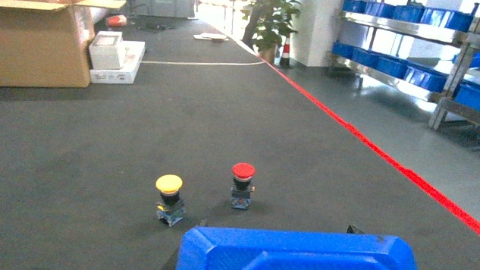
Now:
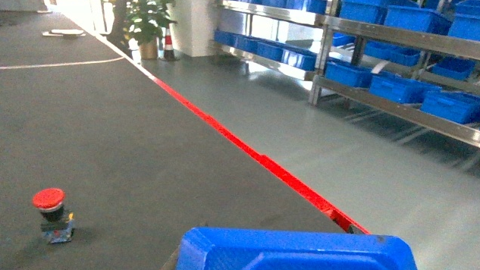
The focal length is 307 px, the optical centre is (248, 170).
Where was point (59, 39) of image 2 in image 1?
[209, 42]
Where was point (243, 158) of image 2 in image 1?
[389, 168]
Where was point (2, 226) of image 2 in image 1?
[197, 187]
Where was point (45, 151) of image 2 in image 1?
[215, 134]
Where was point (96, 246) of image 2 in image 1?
[270, 219]
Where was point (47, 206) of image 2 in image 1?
[242, 177]
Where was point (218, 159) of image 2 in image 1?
[364, 165]
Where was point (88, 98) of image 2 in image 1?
[240, 95]
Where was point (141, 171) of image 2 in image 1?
[295, 163]
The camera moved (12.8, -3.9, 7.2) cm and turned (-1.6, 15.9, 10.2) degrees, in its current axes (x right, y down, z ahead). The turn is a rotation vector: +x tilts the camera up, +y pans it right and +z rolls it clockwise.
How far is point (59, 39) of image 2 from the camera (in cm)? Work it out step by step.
Match in image 1: (209, 42)
Lens distortion: small
Without the rotation = (209, 42) rotated by (1.6, -15.9, -10.2) degrees = (90, 38)
Parallax in x = 90 - 59 = 31 px
Pixels from centre = 90 - 248 = -158 px
Depth = (focal length · move right - pixels from centre · move ahead) / parallax = (307 · 12.8 - (-158) · 7.2) / 31 = (3929.6 - (-1137.6)) / 31 = 5067.2 / 31 = 163.5 cm
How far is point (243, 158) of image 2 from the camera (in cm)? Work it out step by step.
Match in image 1: (389, 168)
Lens distortion: small
Without the rotation = (389, 168) rotated by (1.6, -15.9, -10.2) degrees = (293, 144)
Parallax in x = 293 - 243 = 50 px
Pixels from centre = 293 - 248 = 45 px
Depth = (focal length · move right - pixels from centre · move ahead) / parallax = (307 · 12.8 - 45 · 7.2) / 50 = (3929.6 - 324) / 50 = 3605.6 / 50 = 72.1 cm
